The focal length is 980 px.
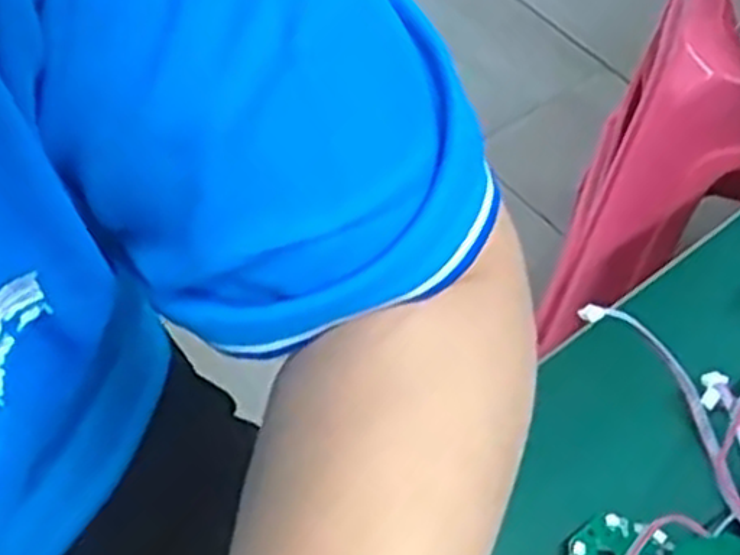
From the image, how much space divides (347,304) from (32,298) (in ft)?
0.252

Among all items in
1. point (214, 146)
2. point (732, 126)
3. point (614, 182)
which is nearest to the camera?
point (214, 146)

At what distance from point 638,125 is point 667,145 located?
1.95 inches

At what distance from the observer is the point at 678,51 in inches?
33.13

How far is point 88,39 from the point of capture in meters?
0.194

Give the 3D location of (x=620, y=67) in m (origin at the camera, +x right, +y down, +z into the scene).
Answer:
(0.387, -0.325, 1.469)

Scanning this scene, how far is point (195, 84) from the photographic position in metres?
0.212

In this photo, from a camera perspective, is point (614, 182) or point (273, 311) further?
point (614, 182)

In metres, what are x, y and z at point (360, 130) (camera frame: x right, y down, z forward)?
(-0.002, -0.038, 0.251)

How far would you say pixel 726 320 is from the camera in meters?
0.344

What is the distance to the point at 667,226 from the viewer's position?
878mm

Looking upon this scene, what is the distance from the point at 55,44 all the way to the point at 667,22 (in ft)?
2.691

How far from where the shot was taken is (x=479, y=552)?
0.260 meters

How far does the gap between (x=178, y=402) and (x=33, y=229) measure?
23.8 centimetres

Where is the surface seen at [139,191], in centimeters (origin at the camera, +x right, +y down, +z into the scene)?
(-5.2, -2.0, 23.0)

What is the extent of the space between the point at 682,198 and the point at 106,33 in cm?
73.3

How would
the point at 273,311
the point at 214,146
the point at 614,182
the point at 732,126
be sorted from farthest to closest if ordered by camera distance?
1. the point at 614,182
2. the point at 732,126
3. the point at 273,311
4. the point at 214,146

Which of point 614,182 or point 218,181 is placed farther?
point 614,182

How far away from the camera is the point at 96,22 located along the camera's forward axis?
19.3 centimetres

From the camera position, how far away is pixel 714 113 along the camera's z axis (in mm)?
786

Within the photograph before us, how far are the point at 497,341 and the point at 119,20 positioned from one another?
5.68 inches

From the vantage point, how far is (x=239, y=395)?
46.9 centimetres
